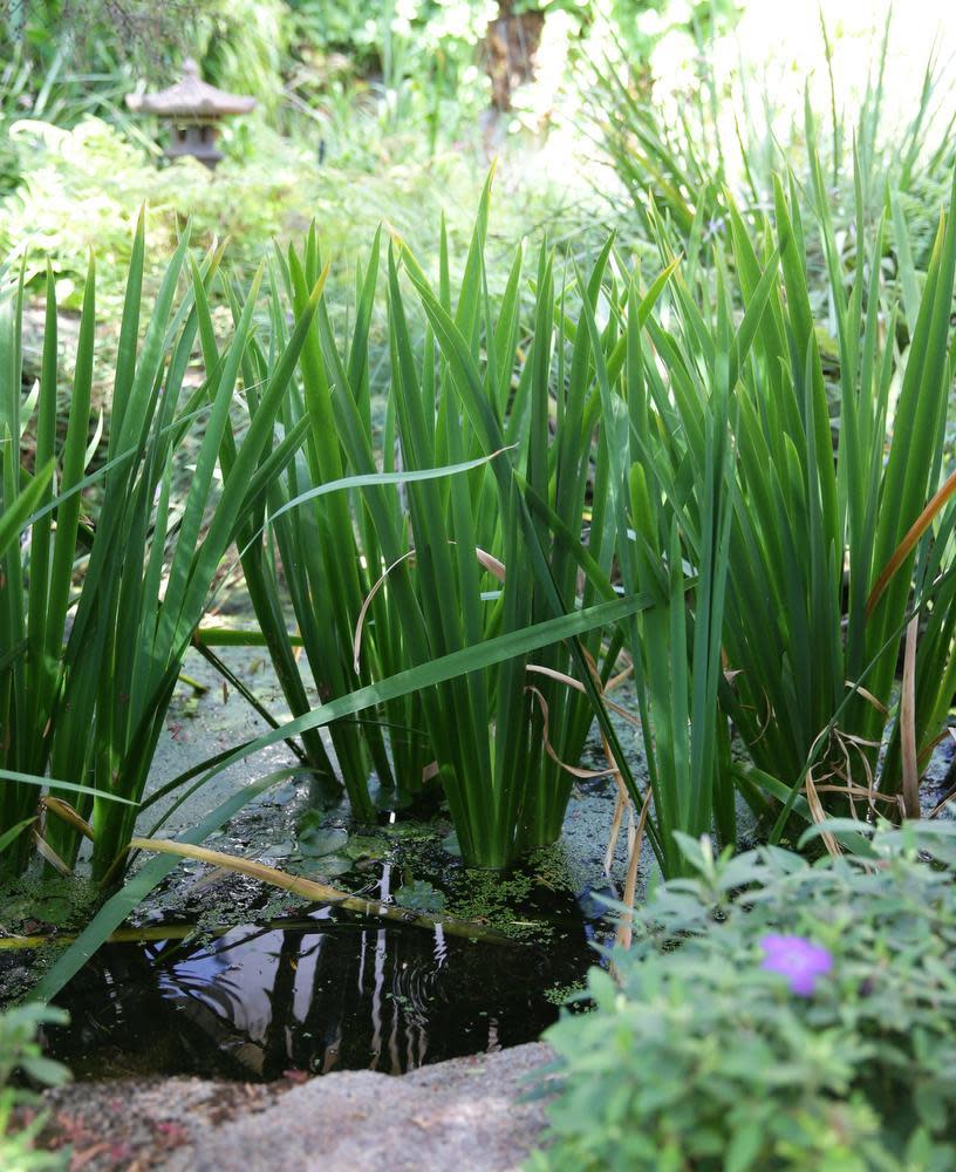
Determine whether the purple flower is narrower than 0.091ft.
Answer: no
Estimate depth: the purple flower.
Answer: 4.1ft
